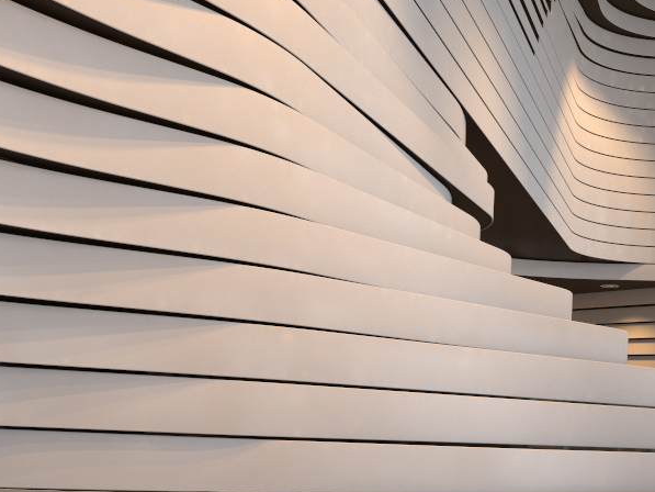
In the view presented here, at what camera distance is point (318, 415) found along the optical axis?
3098 millimetres

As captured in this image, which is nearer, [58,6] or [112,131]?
[58,6]

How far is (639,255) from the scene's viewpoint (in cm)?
1039

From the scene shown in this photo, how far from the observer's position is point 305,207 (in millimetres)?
3255

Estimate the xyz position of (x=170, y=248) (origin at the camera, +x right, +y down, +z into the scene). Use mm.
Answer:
(-463, 8, 2856)

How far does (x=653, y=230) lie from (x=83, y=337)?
8805 mm

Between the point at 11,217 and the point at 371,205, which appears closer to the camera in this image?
the point at 11,217

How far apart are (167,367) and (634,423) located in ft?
7.01

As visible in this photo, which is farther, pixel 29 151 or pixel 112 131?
pixel 112 131

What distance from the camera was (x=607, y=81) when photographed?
1053 centimetres

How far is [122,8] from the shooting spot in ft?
8.79

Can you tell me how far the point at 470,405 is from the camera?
350cm

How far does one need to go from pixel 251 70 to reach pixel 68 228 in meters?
0.79

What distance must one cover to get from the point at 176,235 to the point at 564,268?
813 centimetres

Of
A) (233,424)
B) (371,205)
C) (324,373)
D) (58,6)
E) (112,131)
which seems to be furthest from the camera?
(371,205)

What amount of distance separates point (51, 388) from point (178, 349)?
393mm

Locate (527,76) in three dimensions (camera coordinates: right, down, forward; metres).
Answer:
(1.44, -1.21, 7.37)

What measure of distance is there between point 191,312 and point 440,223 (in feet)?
5.93

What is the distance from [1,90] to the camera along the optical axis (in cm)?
250

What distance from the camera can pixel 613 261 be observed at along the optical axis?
10.4 metres

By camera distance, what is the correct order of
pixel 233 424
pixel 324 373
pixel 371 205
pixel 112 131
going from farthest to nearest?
pixel 371 205 → pixel 324 373 → pixel 233 424 → pixel 112 131

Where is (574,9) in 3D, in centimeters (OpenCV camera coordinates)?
(231, -219, 968)

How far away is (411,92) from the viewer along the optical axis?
15.1ft
